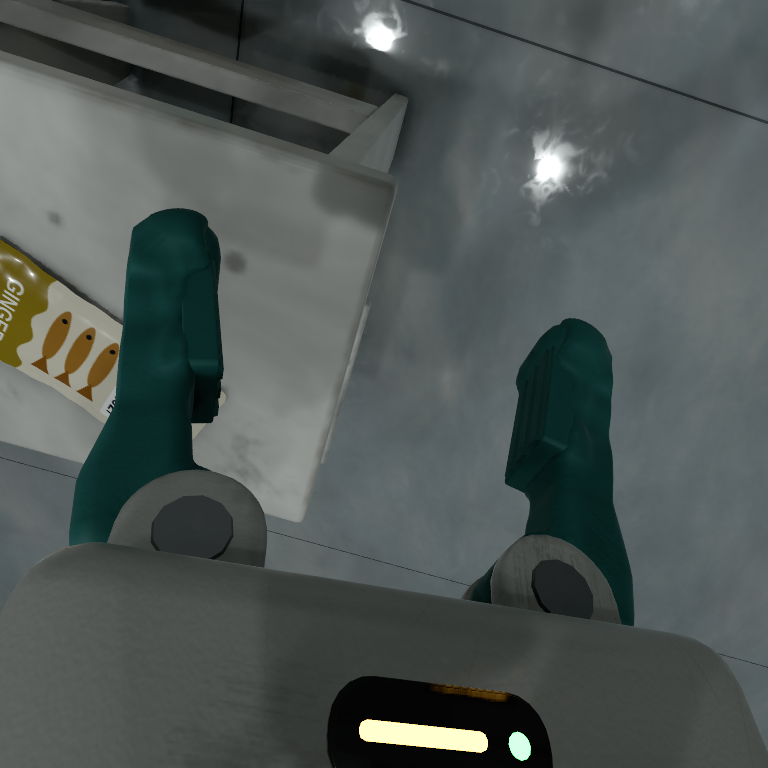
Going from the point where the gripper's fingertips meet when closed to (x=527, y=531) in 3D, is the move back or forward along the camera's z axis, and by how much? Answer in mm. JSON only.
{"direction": "back", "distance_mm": 27}

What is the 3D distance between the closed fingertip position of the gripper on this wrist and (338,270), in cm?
9.3

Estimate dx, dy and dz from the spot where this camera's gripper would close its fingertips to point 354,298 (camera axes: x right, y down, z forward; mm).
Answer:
(-12, -17, 93)

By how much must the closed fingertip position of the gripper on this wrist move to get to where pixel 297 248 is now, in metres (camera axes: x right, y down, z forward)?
(-0.034, -0.035, 0.084)

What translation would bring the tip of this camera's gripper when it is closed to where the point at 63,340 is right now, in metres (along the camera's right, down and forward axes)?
(-0.143, -0.001, 0.114)

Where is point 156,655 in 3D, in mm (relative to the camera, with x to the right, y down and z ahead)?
(-18, 21, 41)

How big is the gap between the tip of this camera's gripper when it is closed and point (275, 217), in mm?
99

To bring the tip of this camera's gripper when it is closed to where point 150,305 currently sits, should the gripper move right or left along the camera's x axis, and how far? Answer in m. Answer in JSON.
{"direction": "left", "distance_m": 0.040}

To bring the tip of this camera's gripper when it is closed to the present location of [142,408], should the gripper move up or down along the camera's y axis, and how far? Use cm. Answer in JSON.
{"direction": "down", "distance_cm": 2.2}

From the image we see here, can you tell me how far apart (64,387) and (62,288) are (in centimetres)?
5.6

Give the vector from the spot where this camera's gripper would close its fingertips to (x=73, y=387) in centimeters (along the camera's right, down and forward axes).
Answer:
(-14.7, 2.0, 12.8)

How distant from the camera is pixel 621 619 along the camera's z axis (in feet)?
0.249

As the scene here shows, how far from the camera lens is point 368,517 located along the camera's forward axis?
1.007m

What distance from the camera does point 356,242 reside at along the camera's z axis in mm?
201

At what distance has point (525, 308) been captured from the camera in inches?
29.16

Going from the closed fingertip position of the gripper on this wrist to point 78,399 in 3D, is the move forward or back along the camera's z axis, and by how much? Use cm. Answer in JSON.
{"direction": "forward", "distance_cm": 13.4}

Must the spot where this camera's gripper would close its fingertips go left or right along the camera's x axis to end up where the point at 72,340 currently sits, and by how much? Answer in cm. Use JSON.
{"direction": "left", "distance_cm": 13.9}

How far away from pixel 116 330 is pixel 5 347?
5.6 cm

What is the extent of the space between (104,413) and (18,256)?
0.079m

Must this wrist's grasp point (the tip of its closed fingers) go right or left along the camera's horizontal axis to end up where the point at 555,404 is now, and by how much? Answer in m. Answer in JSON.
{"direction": "right", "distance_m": 0.033}
